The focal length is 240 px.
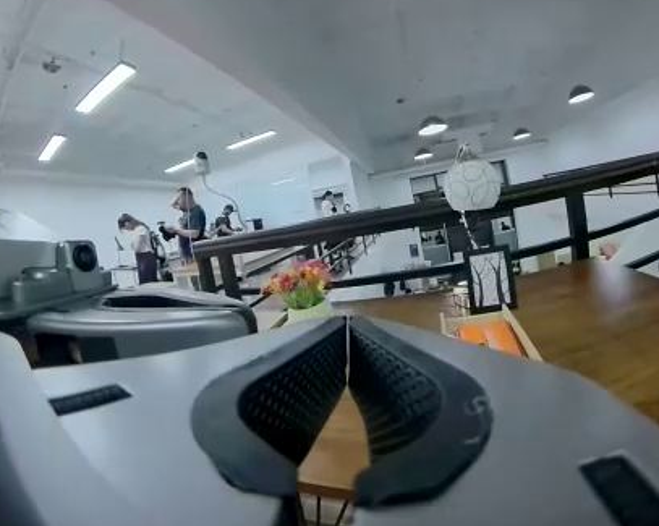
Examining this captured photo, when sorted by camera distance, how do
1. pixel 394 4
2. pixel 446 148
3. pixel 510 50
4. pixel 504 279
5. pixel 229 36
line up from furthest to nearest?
pixel 446 148, pixel 510 50, pixel 394 4, pixel 229 36, pixel 504 279

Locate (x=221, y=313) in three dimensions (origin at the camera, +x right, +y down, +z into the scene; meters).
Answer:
(-0.050, 0.025, 0.112)

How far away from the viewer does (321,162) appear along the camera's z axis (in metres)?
4.997

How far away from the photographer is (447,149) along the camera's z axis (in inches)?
204.71

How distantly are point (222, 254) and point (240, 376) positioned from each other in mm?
986

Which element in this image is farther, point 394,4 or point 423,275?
point 394,4

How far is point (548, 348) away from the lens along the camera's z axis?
12.13 inches

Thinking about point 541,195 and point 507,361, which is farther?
point 541,195

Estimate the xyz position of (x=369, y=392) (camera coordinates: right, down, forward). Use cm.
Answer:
(1.6, 5.5, 10.0)

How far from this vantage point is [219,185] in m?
5.196

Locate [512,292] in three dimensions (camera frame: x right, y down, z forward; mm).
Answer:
(386, 81, 454)

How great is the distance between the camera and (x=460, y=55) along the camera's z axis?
8.426 ft

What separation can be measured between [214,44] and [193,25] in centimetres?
18.3

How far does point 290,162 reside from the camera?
16.512 ft

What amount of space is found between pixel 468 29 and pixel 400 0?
1.248m

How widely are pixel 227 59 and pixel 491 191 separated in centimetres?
164.4

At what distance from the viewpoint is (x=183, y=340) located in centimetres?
9.8

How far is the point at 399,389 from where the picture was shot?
0.081 m

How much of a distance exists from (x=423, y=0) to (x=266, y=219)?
466.1 centimetres

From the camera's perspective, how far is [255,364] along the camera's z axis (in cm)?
7.5

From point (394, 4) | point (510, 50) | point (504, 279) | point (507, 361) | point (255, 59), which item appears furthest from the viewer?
point (510, 50)

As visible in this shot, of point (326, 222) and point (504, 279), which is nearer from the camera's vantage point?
point (504, 279)

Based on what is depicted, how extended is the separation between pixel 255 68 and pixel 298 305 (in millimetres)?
1717
